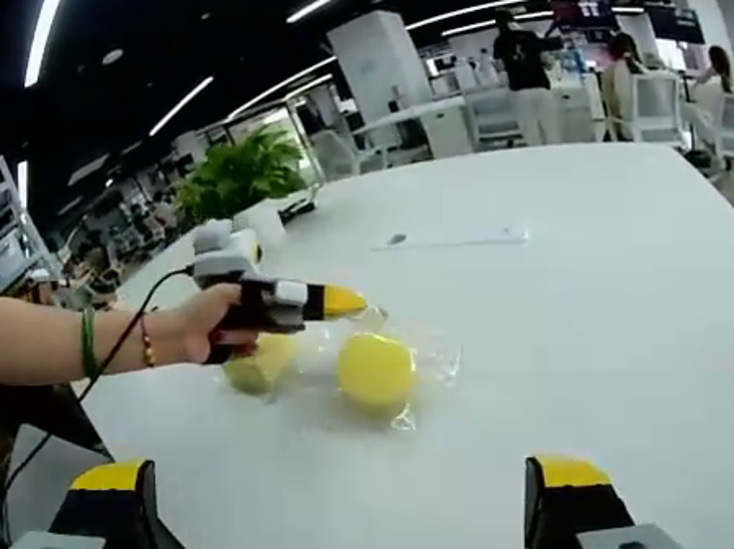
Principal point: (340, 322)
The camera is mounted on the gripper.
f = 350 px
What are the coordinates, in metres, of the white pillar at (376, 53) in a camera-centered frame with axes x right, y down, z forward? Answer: (0.525, -3.800, 3.979)
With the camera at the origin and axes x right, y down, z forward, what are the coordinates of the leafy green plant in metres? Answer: (-0.230, -0.369, 0.823)
